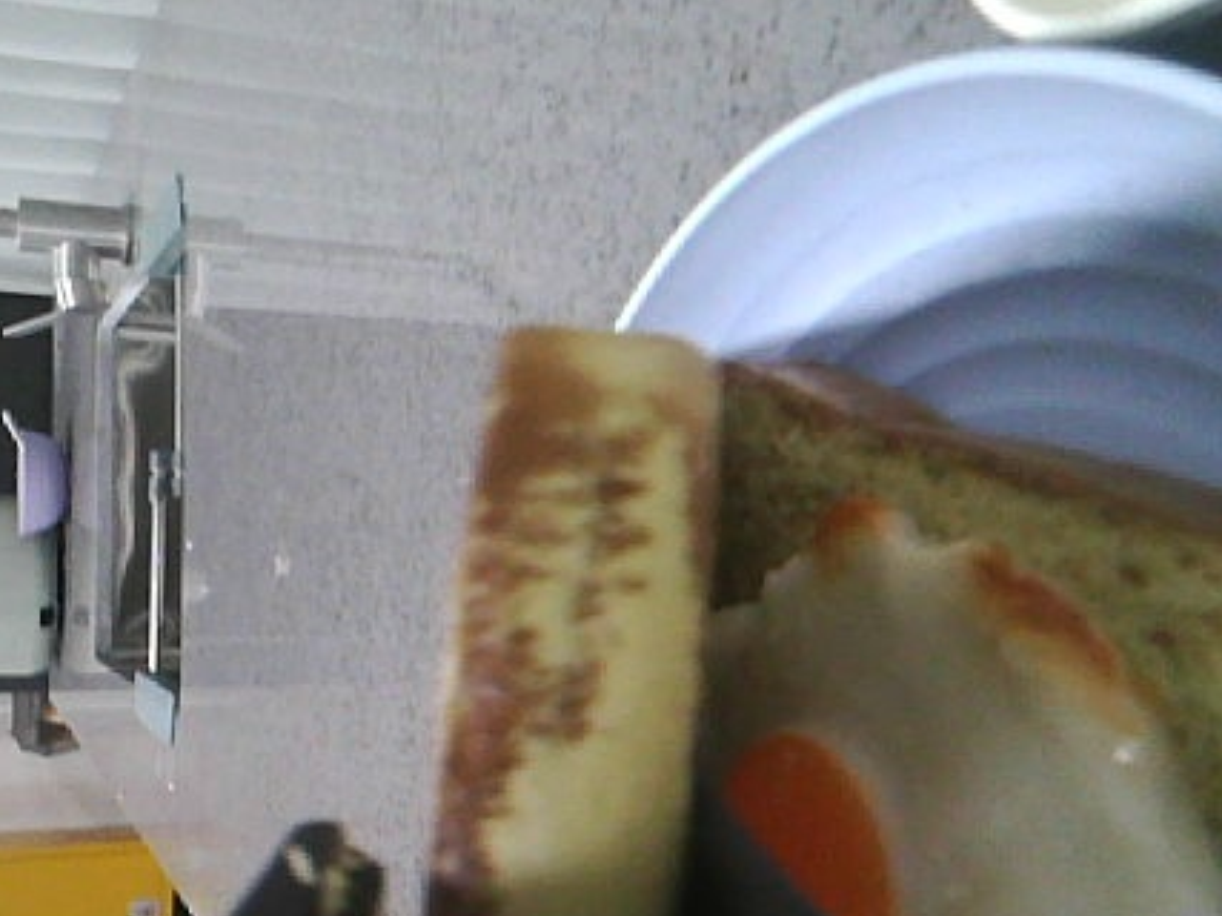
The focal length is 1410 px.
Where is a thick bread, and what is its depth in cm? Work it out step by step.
Position in the image: (585, 556)
Opposite edges: (441, 787), (686, 809)
Size in the image = √((686 - 441)² + (809 - 787)²) = 246 px
True size ≈ 1.8 cm
Depth = focal length · true size / size in the image = 1410 · 1.8 / 246 = 10.3 cm
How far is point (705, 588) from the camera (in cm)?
10.6
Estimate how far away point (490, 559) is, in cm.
10.4
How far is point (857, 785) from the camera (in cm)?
14.2
